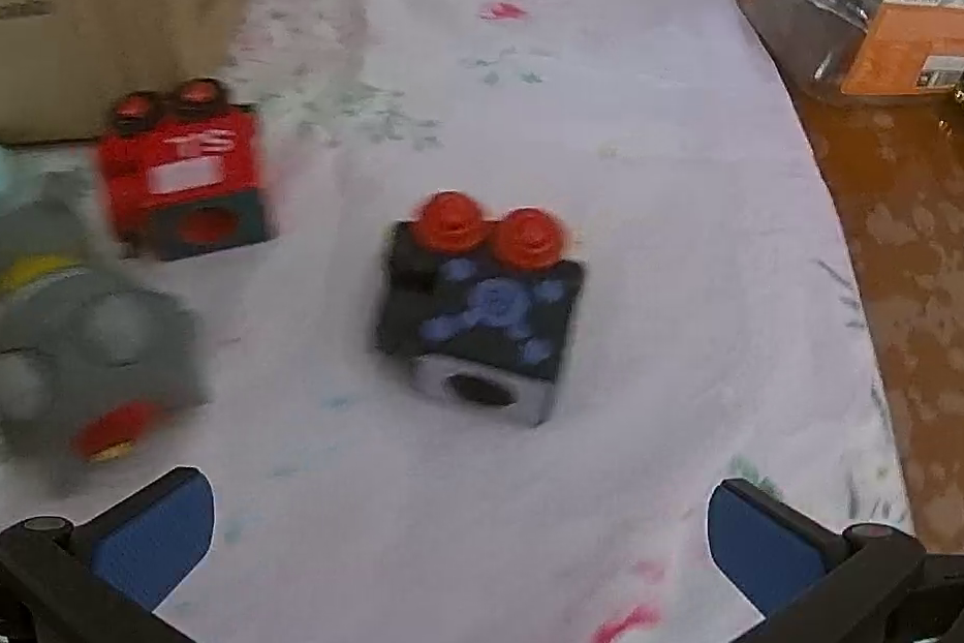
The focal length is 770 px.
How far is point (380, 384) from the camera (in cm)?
19.8
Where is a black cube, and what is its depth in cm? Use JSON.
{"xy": [478, 316], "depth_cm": 18.0}
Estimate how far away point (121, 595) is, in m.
0.071
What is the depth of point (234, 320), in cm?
20.6
